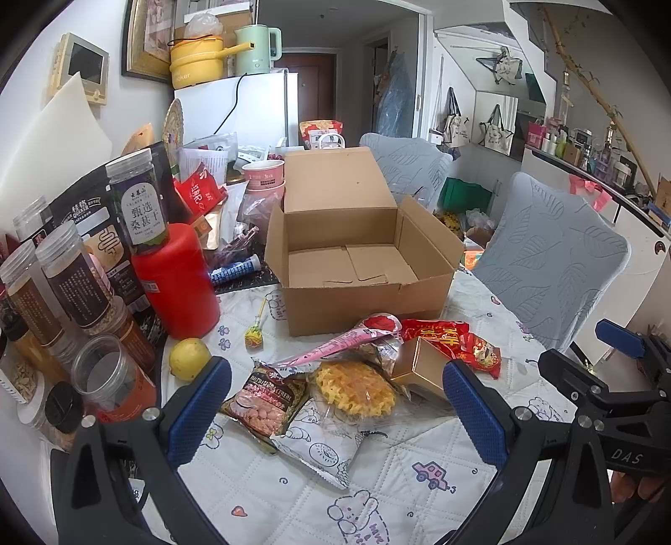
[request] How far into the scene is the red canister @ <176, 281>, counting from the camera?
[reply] That's 0.277 meters.
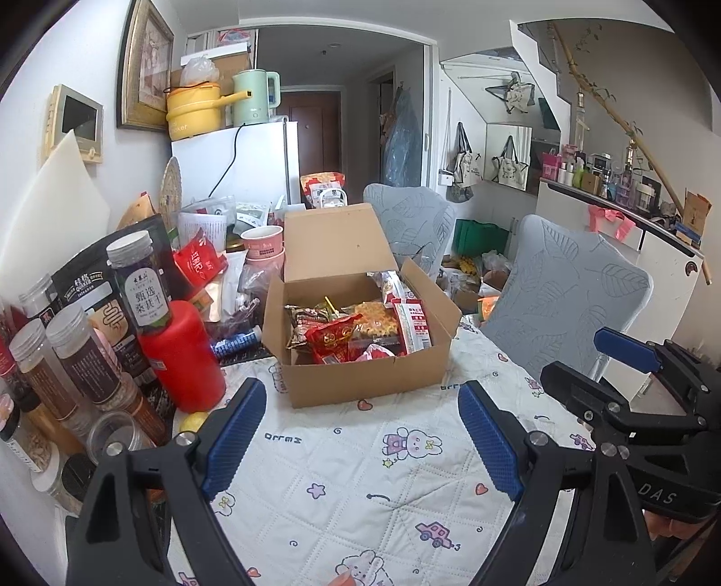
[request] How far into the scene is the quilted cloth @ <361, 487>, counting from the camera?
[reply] That's 0.270 meters.
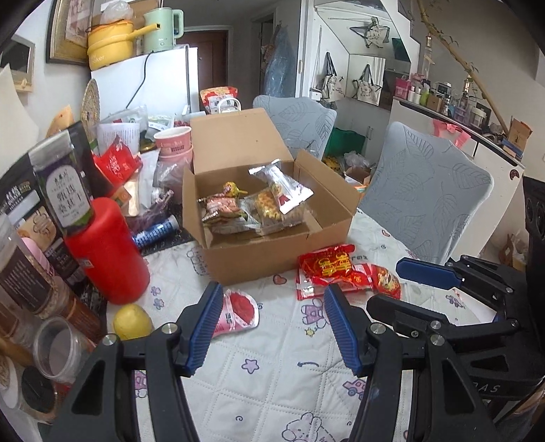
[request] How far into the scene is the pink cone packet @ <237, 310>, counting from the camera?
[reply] That's 0.280 meters.
